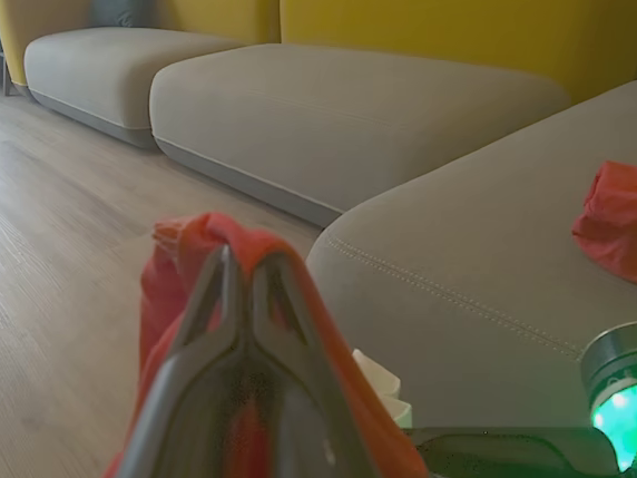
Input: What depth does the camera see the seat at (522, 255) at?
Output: 59.2 cm.
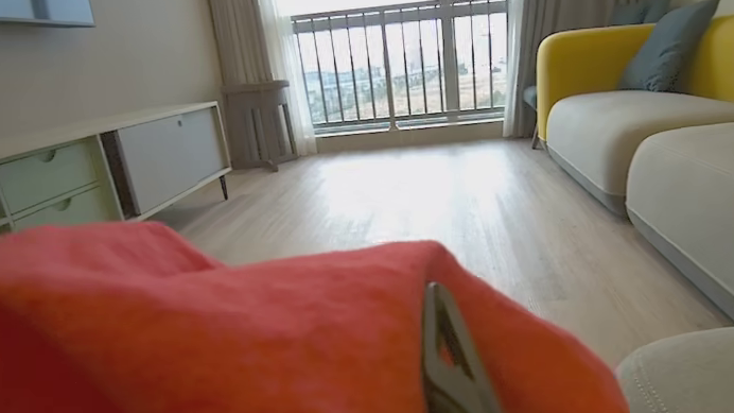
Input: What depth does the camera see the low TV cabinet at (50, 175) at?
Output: 163.2 cm.
